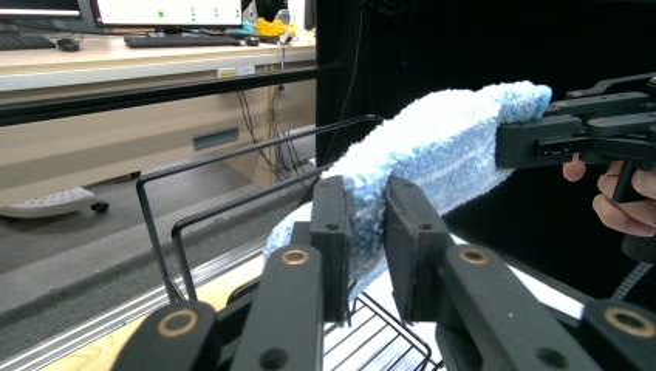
* **measured depth of the spot at (596,47):** 90 cm.
* **real distance the spot at (175,186) to the spot at (157,181):** 12 cm.
* **dist the spot at (596,47) to the spot at (95,285):** 176 cm.
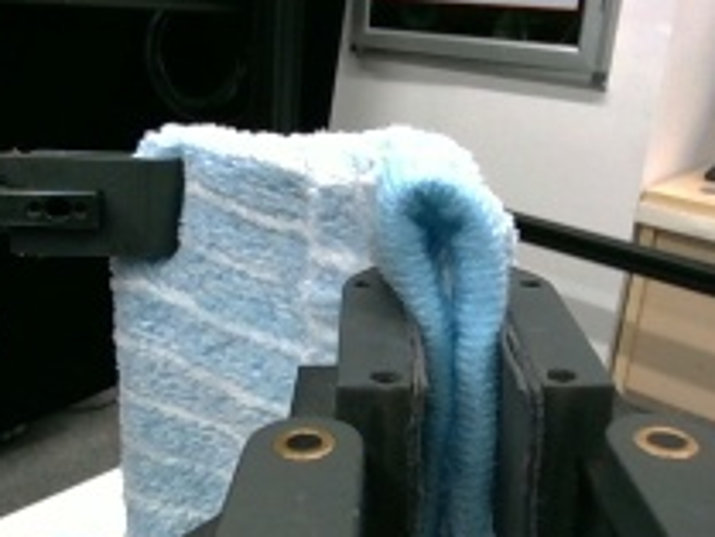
* **measured depth of the spot at (138,165):** 18 cm.
* **real distance the spot at (138,165) to the spot at (487,521):** 12 cm.
* **dist the spot at (542,470) to the spot at (56,220):** 14 cm.
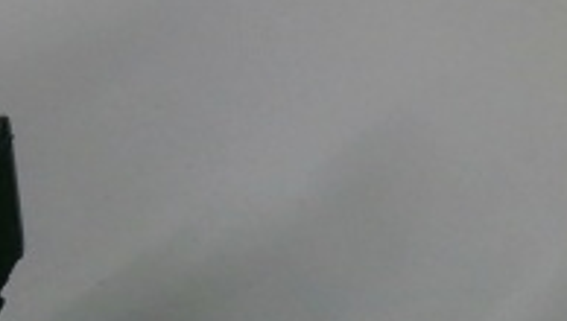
* **measured depth of the spot at (331,261):** 14 cm.
* **real distance the spot at (331,261) to the spot at (191,267):** 3 cm.
* **dist the spot at (168,71) to the spot at (229,255):** 5 cm.
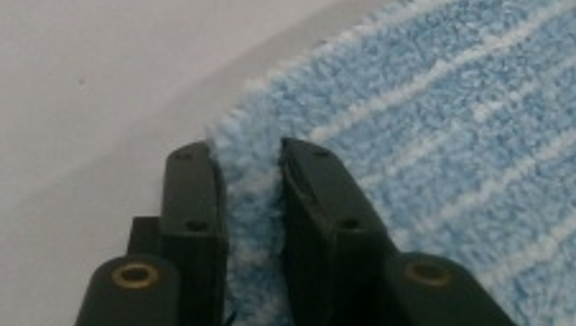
* **measured depth of the spot at (457,192):** 10 cm.
* **real distance the spot at (347,110) to the spot at (44,299):** 7 cm.
* **dist the spot at (57,105) to the spot at (457,192):** 8 cm.
